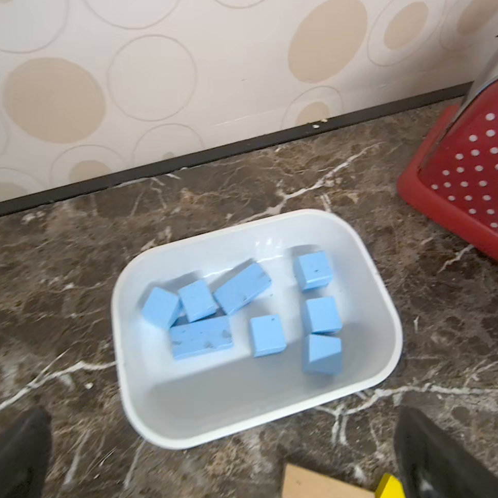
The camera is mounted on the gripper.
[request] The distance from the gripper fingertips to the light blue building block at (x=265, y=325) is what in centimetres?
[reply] 24.5 centimeters
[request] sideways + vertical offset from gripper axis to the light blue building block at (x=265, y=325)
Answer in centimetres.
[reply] right: 4.1 centimeters, then down: 13.9 centimeters
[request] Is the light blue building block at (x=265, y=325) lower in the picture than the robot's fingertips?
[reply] no
